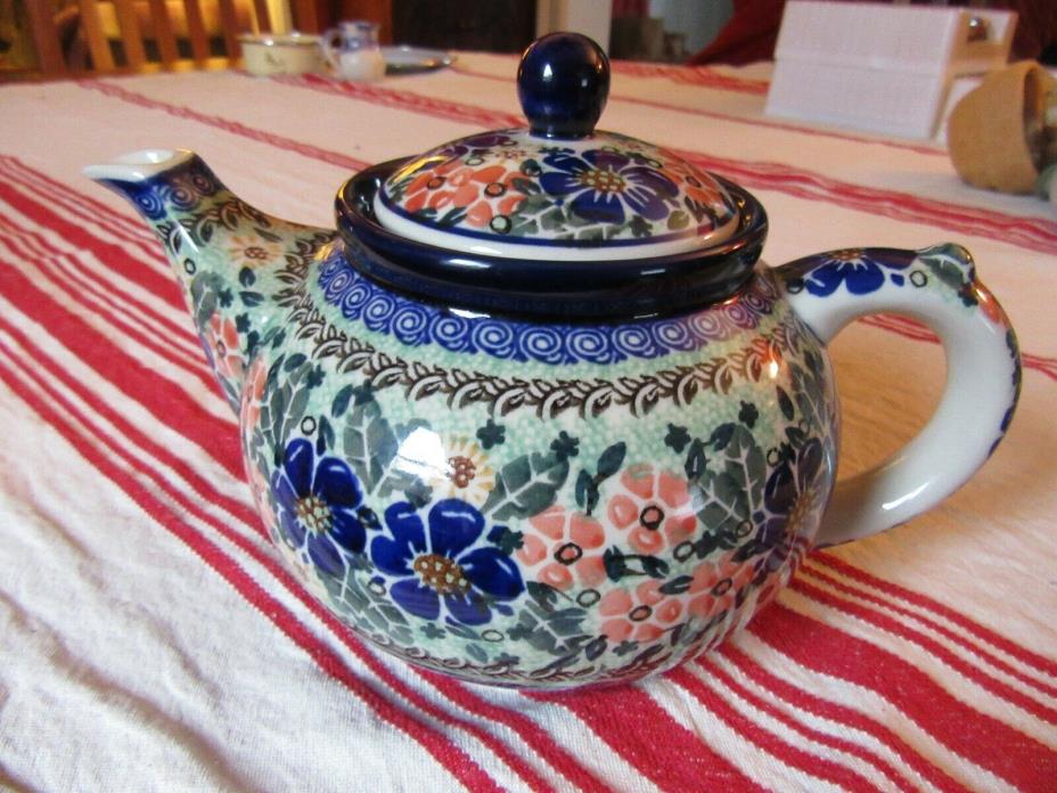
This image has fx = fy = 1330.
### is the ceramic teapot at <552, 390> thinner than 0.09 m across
no

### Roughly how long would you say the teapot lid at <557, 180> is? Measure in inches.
3.6 in

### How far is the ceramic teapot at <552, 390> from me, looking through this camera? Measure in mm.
342 mm

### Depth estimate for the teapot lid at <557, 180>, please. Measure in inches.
14.1 in

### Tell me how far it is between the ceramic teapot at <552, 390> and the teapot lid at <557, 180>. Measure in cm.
6.0 cm

